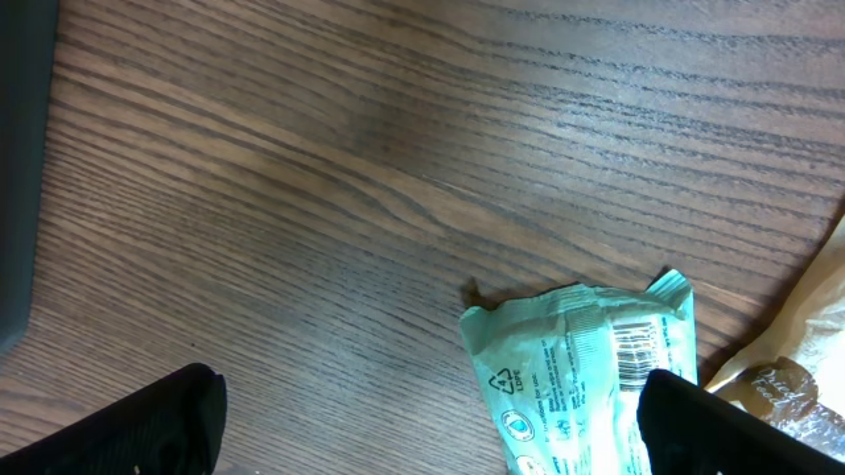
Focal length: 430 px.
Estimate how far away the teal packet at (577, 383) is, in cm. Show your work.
Physical size ~ 7.2 cm
Endpoints: (485, 398), (694, 366)
Size in the image = sqrt((694 - 485)**2 + (398 - 366)**2) = 211 px
Distance = focal length * physical size / size in the image = 430 * 7.2 / 211 = 14.7 cm
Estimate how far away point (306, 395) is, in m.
0.189
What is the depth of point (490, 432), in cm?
18.4
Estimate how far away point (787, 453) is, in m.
0.060
